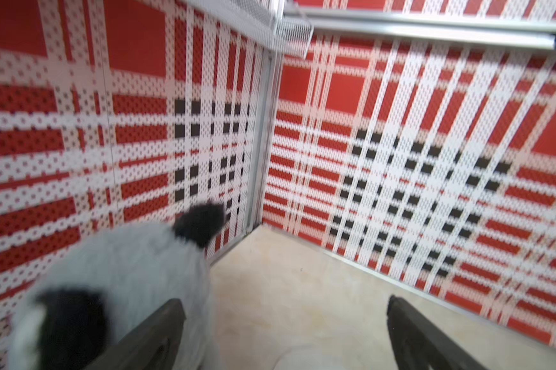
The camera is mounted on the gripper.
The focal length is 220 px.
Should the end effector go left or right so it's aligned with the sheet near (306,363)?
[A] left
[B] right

[B] right

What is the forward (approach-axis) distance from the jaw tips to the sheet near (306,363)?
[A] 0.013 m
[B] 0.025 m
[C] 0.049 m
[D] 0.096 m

[D] 0.096 m

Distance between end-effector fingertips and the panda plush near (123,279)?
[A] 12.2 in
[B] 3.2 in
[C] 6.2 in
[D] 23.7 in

[B] 3.2 in

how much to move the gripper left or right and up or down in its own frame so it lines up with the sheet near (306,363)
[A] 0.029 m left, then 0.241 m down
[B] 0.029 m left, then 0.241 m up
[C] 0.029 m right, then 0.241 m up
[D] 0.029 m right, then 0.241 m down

[D] 0.029 m right, then 0.241 m down

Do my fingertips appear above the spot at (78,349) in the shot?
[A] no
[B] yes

[B] yes

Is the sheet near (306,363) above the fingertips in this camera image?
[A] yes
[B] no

[B] no

